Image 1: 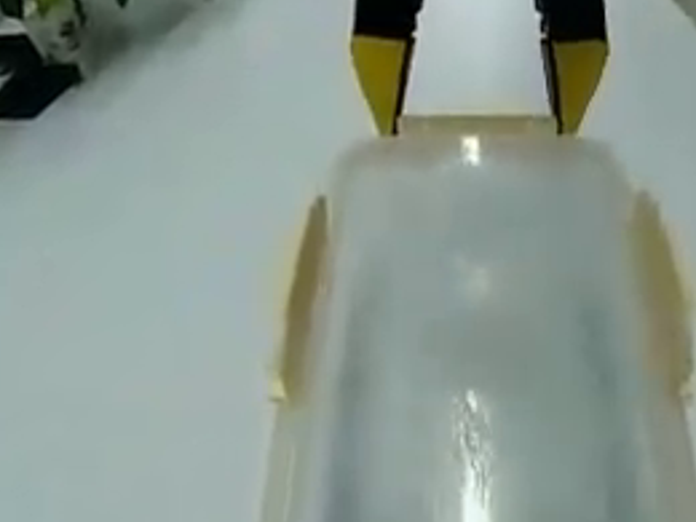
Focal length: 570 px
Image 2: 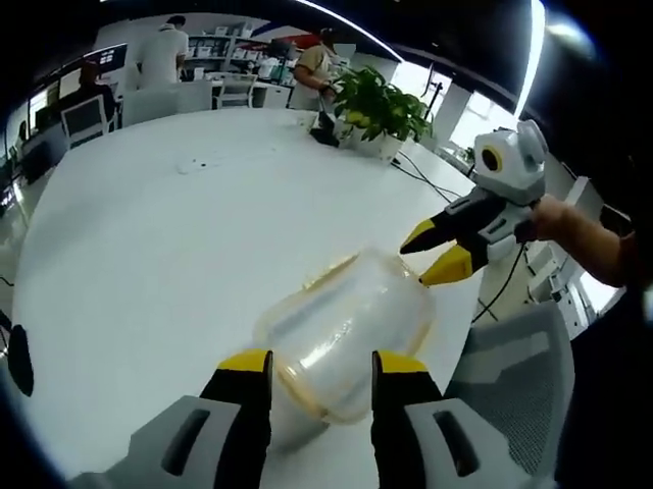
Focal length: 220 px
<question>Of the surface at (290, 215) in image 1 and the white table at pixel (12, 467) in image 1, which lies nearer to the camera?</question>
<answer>the white table at pixel (12, 467) in image 1</answer>
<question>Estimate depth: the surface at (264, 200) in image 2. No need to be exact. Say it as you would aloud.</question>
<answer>three hundred sixty millimetres</answer>
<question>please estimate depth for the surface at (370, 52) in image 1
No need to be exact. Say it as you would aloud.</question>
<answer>two hundred one millimetres</answer>
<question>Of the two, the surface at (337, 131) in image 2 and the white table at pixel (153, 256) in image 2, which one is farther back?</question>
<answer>the surface at (337, 131) in image 2</answer>
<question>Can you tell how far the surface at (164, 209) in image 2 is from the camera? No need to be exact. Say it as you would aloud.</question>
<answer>two hundred seventy-five millimetres</answer>
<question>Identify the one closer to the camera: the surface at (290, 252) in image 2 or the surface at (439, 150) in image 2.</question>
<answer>the surface at (290, 252) in image 2</answer>
